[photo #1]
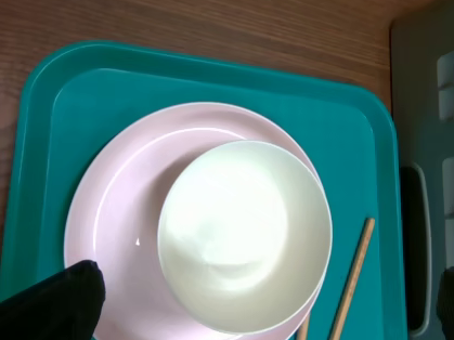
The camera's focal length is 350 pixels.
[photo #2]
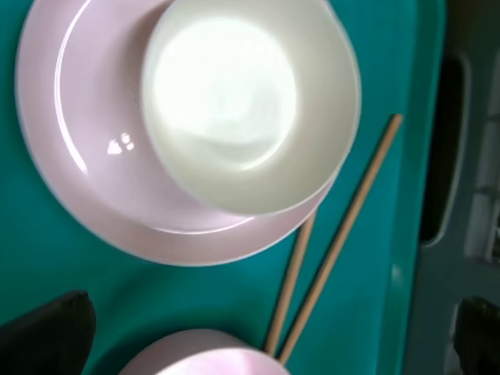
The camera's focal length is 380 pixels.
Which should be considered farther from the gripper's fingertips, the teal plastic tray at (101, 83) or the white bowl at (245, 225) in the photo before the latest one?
the teal plastic tray
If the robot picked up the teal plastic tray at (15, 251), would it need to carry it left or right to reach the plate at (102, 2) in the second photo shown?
right
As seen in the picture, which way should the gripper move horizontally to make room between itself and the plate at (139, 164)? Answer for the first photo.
right
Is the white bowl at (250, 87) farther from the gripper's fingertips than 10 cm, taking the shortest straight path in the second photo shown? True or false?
true
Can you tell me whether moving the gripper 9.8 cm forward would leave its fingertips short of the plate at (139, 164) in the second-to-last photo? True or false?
true
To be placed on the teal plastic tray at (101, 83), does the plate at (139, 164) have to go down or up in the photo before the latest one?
up
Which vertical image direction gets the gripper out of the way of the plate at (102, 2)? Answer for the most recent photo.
down
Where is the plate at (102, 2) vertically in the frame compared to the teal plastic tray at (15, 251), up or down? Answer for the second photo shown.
up
